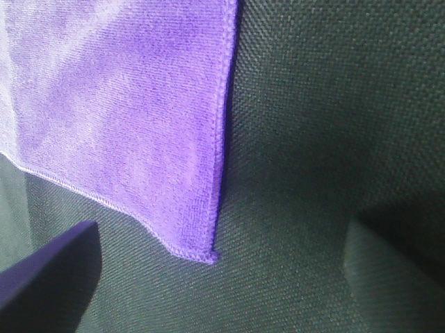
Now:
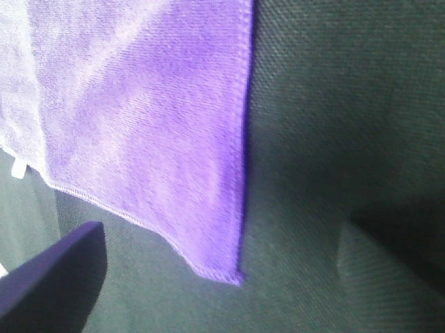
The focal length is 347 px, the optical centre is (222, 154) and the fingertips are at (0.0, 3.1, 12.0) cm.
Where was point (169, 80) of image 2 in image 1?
[150, 60]
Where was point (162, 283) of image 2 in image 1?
[135, 266]
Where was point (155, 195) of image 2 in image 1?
[131, 178]
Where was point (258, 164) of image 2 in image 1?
[237, 145]
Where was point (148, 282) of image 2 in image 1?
[121, 267]
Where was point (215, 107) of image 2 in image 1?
[197, 88]
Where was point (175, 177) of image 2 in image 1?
[152, 159]
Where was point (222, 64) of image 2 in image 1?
[205, 46]
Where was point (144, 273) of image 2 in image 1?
[117, 257]
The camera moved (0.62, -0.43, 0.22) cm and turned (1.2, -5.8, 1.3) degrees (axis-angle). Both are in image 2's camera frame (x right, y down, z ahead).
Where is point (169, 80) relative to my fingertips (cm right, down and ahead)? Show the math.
Match in image 1: (150, 60)
Lens distortion: small
Corrected for the turn = (150, 60) rotated by (-1.2, 5.8, -1.3) degrees = (184, 70)
Parallax in x = 184 − 169 = 15 px
Pixels from centre = 184 − 222 = -38 px
Depth = (focal length × move right − pixels from centre × move ahead) ÷ parallax = (347 × 0.62 − (-38) × 0.22) ÷ 15 = (215.14 − (-8.36)) ÷ 15 = 223.5 ÷ 15 = 14.9 cm
Right of the camera = (x − centre x) × depth ÷ focal length = (169 − 222) × 14.9 ÷ 347 = -2.3 cm
Down from the camera = (y − centre y) × depth ÷ focal length = (80 − 154) × 14.9 ÷ 347 = -3.2 cm
Offset = (right, down, depth) − fingertips = (-2.3, -3.2, 14.9) − (0.0, 3.1, 12.0) = (-2.3, -6.3, 2.9) cm
Between the fingers? no
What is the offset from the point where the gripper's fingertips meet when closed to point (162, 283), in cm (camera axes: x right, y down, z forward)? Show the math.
Match in image 1: (135, 266)
Lens distortion: small
Corrected for the turn = (135, 266) rotated by (-1.2, 5.8, -1.3) degrees = (174, 273)
Parallax in x = 174 − 162 = 12 px
Pixels from centre = 174 − 222 = -48 px
Depth = (focal length × move right − pixels from centre × move ahead) ÷ parallax = (347 × 0.62 − (-48) × 0.22) ÷ 12 = (215.14 − (-10.56)) ÷ 12 = 225.7 ÷ 12 = 18.8 cm
Right of the camera = (x − centre x) × depth ÷ focal length = (162 − 222) × 18.8 ÷ 347 = -3.3 cm
Down from the camera = (y − centre y) × depth ÷ focal length = (283 − 154) × 18.8 ÷ 347 = 7.0 cm
Offset = (right, down, depth) − fingertips = (-3.3, 7.0, 18.8) − (0.0, 3.1, 12.0) = (-3.3, 3.9, 6.8) cm
Between the fingers? no
